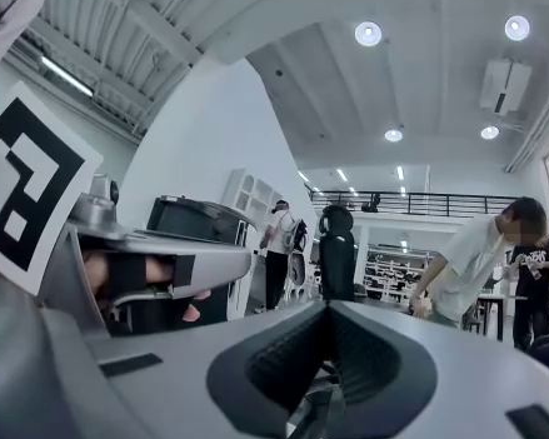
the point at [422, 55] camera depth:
2.676 m.
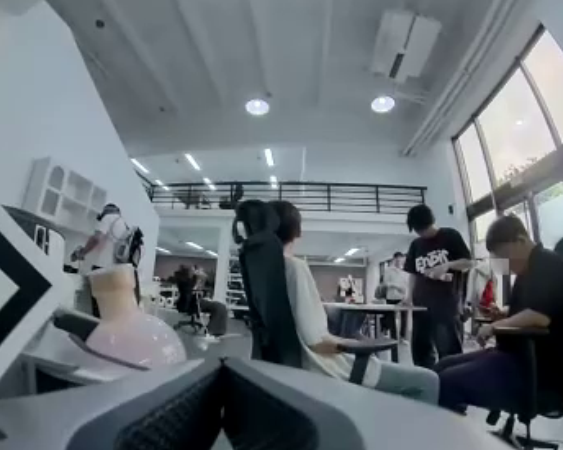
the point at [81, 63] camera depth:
2.156 m.
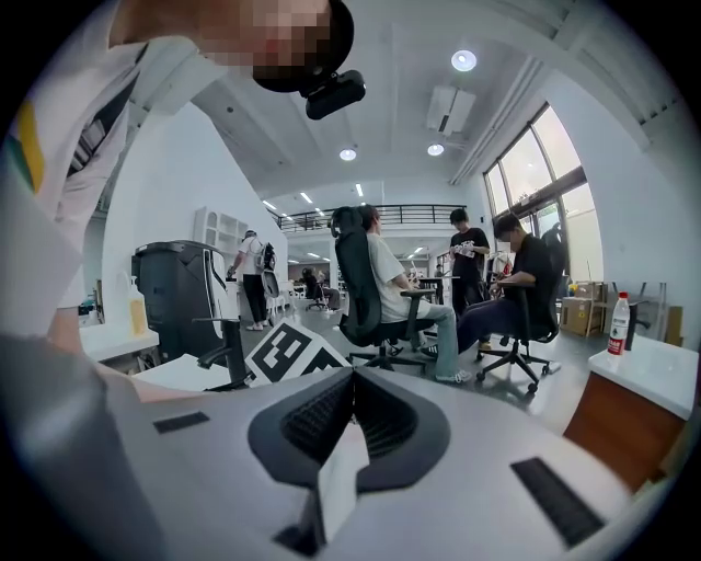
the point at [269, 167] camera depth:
5.602 m.
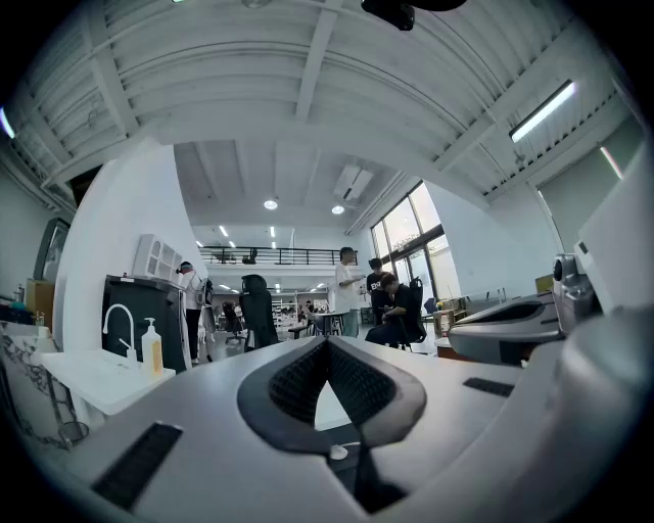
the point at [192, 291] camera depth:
2.121 m.
